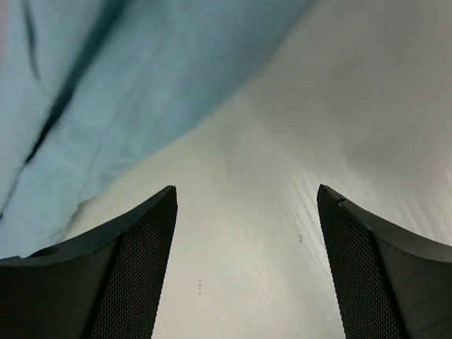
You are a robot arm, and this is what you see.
Tell me how far into the scene the blue cloth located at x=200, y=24 sits, measured from the camera. Use centimetres. 17
Does aligning the hand with the blue cloth involve moving right? No.
